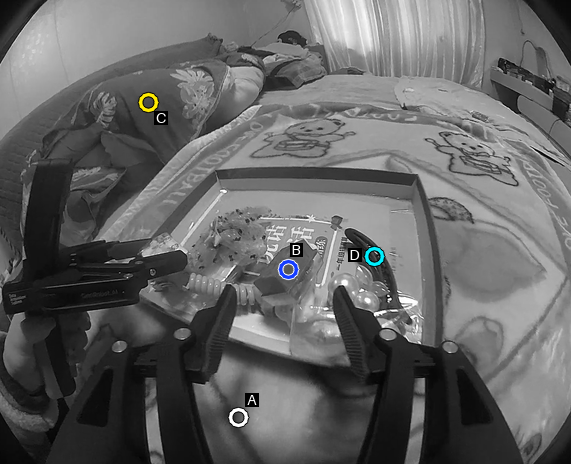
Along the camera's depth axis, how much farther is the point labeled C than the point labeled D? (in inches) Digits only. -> 8.2
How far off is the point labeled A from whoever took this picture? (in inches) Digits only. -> 4.8
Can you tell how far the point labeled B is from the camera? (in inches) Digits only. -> 5.7
